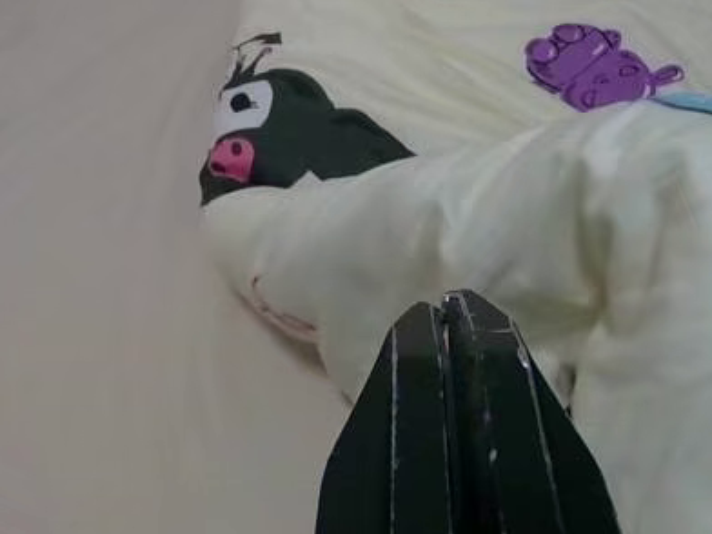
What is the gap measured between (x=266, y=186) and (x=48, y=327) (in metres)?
0.18

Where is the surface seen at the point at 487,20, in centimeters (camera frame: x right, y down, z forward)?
(11.2, -20.8, 60.9)

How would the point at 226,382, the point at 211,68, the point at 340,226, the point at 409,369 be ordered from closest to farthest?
1. the point at 409,369
2. the point at 340,226
3. the point at 226,382
4. the point at 211,68

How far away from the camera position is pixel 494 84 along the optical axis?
55.9 centimetres

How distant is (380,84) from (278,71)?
8.6cm

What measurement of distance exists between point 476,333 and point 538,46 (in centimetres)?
54.0

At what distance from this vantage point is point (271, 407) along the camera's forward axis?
0.47 meters

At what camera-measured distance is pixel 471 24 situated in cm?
60.8

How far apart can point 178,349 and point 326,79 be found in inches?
9.03

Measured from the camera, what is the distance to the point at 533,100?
1.785 feet

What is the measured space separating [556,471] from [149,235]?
0.53 meters

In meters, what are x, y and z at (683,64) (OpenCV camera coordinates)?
(0.251, -0.155, 0.544)

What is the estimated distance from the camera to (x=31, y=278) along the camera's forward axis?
0.57m

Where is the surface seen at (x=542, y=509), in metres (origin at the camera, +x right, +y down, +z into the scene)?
(0.017, 0.022, 0.070)

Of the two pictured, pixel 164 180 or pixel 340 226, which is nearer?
pixel 340 226

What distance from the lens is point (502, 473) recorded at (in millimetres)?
72

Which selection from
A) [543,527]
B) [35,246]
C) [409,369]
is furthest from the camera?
[35,246]

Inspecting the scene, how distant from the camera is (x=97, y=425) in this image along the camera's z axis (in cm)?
48.7

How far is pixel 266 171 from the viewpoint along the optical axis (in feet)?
1.73

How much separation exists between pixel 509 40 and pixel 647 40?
10.9 cm

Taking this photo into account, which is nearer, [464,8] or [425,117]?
[425,117]

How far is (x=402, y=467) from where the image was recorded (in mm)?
76

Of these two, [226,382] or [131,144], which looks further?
[131,144]
